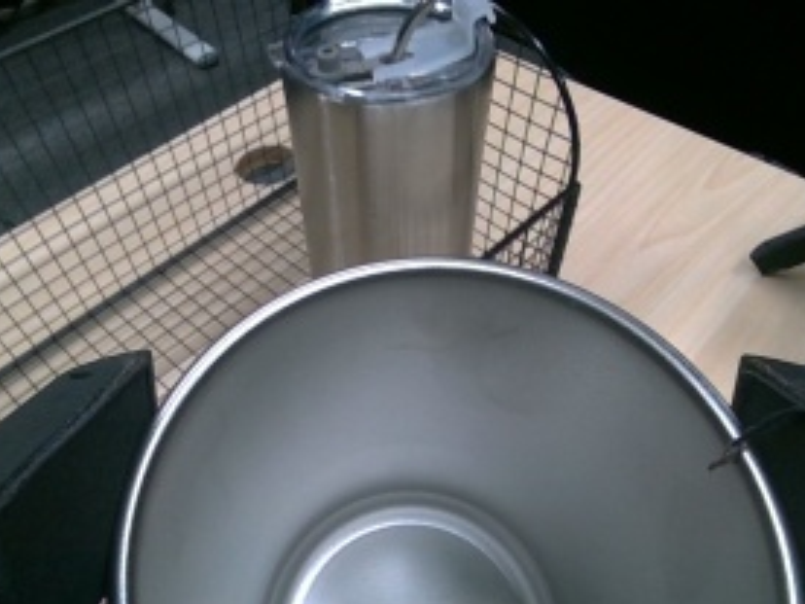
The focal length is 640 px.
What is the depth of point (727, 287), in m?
0.406
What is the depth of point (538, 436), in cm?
10.9
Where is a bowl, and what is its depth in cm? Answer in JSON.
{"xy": [456, 494], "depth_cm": 12.2}
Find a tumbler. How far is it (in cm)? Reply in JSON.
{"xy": [389, 132], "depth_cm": 24.0}
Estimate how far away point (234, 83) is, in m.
1.672
